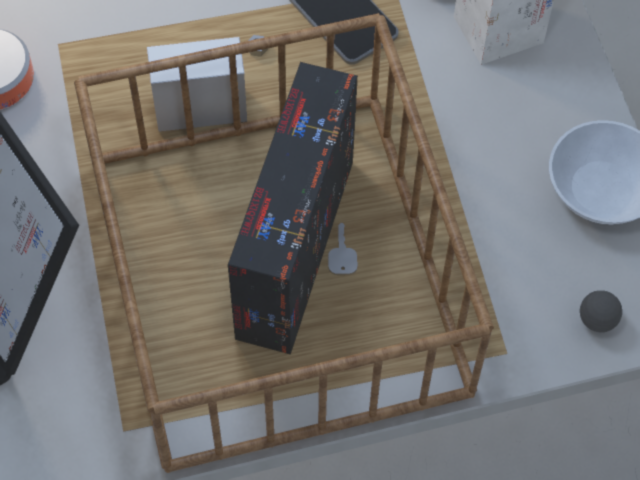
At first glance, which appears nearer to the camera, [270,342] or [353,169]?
[270,342]

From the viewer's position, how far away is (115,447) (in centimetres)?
135.4

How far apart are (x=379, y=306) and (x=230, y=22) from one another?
367 millimetres

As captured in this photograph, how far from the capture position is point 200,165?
58.90 inches

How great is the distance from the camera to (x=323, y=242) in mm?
1426

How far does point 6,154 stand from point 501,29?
1.734 ft

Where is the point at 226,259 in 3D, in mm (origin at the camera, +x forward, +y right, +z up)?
(1446, -91, -19)

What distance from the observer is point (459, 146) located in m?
1.510

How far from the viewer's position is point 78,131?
1.514 metres

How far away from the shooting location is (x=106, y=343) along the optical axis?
4.602ft

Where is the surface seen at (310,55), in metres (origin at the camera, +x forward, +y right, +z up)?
(1.561, -0.010, 0.194)

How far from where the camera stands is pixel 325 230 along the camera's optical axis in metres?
1.418

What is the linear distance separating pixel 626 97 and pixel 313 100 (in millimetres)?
1134

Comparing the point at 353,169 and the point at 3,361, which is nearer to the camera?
the point at 3,361

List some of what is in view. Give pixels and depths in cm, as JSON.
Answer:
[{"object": "ball", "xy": [601, 311], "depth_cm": 138.2}, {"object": "bowl", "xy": [598, 171], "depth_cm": 149.3}]

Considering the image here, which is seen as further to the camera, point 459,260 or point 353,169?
point 353,169

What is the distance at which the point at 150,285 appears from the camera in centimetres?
143.2

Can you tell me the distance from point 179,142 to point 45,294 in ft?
0.867
